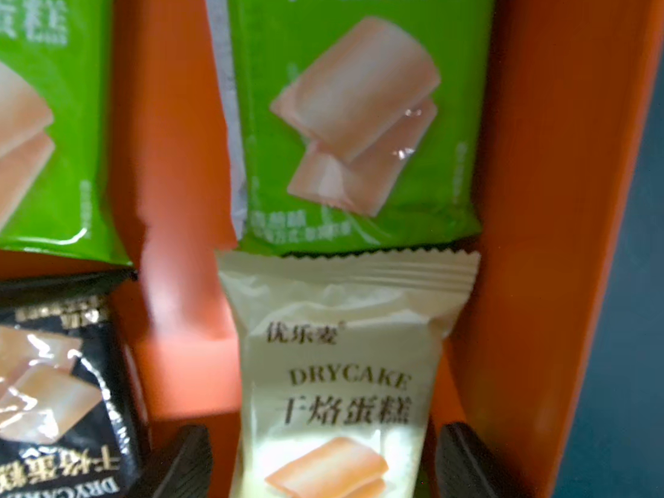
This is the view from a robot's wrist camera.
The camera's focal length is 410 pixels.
Question: If I'm looking through this camera, how far away is the pale-yellow packet @ 334,399? Measure in centimeters. No need to be exact. Reply in plain English.
Answer: From the lens, the pale-yellow packet @ 334,399 is about 9 cm away.

Question: Are the gripper and the pale-yellow packet @ 334,399 aligned to within 3 cm? (yes/no)
Answer: Yes.

